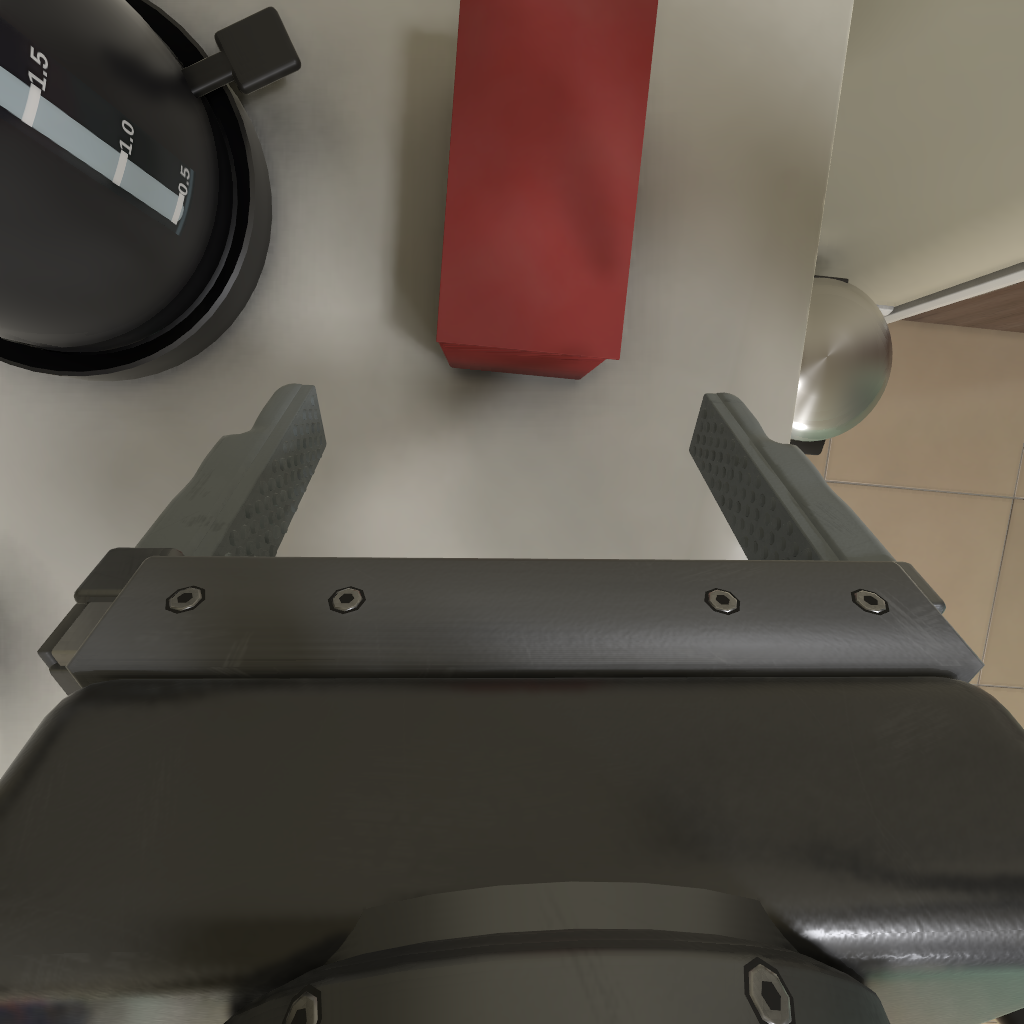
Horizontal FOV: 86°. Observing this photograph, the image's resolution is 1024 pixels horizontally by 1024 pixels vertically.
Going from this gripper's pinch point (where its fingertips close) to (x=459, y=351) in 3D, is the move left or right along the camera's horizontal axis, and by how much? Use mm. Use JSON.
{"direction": "left", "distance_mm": 23}

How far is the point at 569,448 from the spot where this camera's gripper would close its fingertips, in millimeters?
142

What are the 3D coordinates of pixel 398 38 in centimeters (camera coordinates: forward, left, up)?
(27.3, 5.7, 23.8)

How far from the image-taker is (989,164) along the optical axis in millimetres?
593

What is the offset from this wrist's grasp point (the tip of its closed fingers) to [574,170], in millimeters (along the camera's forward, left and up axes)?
(54, -25, 108)

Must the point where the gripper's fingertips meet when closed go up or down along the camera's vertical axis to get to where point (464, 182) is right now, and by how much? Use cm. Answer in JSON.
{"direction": "up", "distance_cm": 10.3}

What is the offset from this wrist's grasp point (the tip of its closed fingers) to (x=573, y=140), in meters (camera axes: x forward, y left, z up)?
(0.053, -0.024, 0.119)

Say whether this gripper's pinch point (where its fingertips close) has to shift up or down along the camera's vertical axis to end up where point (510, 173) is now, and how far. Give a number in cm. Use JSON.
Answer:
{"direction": "up", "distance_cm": 10.6}

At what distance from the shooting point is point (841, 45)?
281 mm

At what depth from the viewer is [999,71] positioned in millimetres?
461

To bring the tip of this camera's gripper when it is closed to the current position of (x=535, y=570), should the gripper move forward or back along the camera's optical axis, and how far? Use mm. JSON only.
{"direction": "back", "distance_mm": 84}

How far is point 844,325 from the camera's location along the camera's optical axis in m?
0.807

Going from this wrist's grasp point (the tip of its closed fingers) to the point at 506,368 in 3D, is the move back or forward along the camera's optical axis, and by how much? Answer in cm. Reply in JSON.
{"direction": "forward", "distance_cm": 11.5}

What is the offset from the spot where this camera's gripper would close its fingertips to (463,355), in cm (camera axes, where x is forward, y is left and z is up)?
(8.7, 2.2, 4.4)

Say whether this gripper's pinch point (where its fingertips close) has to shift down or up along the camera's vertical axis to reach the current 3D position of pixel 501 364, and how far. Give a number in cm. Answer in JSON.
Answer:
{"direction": "up", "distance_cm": 4.4}

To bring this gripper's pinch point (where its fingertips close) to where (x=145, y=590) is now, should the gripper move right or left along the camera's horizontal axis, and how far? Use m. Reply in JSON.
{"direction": "left", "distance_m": 0.048}

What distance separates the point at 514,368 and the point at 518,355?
0.126 feet

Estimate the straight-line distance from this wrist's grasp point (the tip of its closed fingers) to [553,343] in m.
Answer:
0.076

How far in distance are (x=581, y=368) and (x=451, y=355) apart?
2.41 inches

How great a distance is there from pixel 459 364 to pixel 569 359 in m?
0.068
